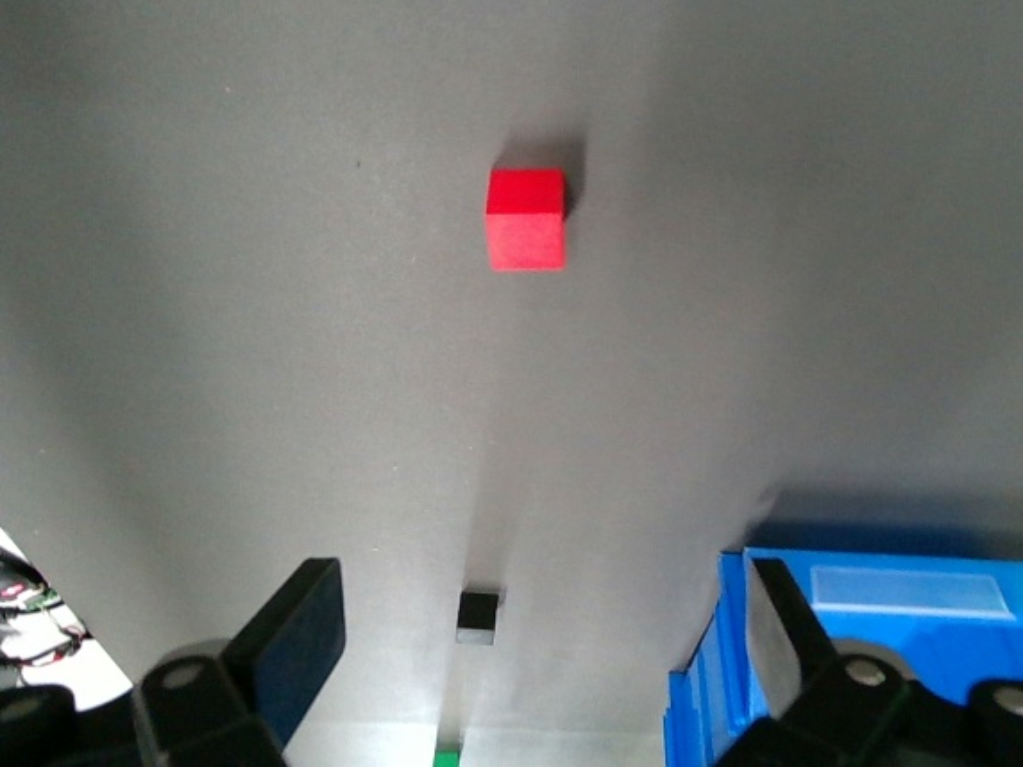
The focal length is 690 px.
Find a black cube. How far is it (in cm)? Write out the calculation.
Position in the image: (476, 612)
Edges: (474, 643), (481, 590)
Span in pixels = √((481 - 474)² + (643 - 590)²) = 53 px
Physical span ≈ 4.9 cm
Distance = focal length × physical span / span in pixels = 690 × 4.9 / 53 = 63.8 cm
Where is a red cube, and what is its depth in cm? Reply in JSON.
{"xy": [528, 219], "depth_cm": 31.5}
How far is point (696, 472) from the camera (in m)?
0.513
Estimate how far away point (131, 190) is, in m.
0.347
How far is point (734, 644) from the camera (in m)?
0.555
